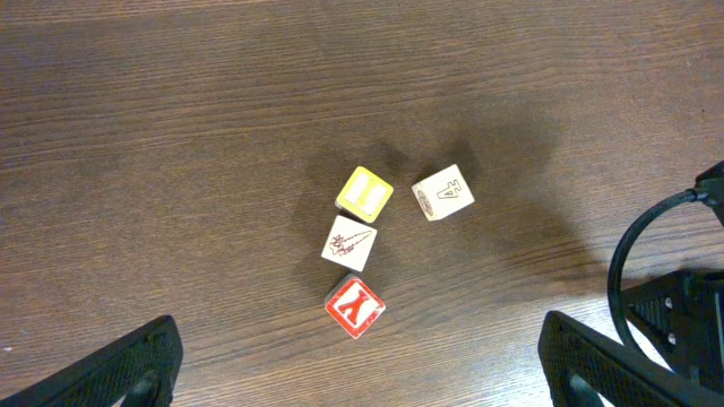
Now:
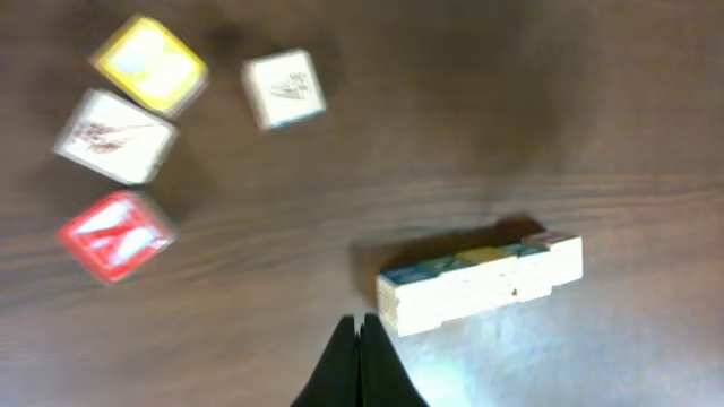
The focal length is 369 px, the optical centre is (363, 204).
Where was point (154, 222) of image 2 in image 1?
[376, 294]
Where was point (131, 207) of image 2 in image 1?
[363, 286]
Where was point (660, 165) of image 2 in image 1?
out of view
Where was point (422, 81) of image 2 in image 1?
[539, 161]
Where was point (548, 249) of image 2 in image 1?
hidden
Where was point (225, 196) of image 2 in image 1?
[409, 270]
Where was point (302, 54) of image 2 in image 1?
[454, 167]
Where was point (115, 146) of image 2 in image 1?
[349, 248]
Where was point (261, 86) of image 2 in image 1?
[429, 193]
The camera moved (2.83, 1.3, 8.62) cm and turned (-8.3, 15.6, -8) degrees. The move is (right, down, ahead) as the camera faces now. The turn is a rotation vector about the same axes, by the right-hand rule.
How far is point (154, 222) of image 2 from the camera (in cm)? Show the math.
Same point in image 1: (376, 294)
Lens distortion: small
With the camera's turn undone = (376, 294) rotated by (8.3, -15.6, 8) degrees = (266, 235)
Disparity in x = 266 - 154 = 112 px
Pixels from centre = 266 - 363 = -97 px
Depth = (focal length * move right - pixels from centre * move ahead) / disparity = (369 * 2.83 - (-97) * 8.62) / 112 = (1044.27 - (-836.14)) / 112 = 1880.41 / 112 = 16.8 cm
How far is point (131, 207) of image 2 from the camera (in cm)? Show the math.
Same point in image 1: (363, 286)
Lens distortion: small
With the camera's turn undone = (363, 286) rotated by (8.3, -15.6, 8) degrees = (253, 225)
Disparity in x = 253 - 131 = 122 px
Pixels from centre = 253 - 363 = -110 px
Depth = (focal length * move right - pixels from centre * move ahead) / disparity = (369 * 2.83 - (-110) * 8.62) / 122 = (1044.27 - (-948.2)) / 122 = 1992.47 / 122 = 16.3 cm
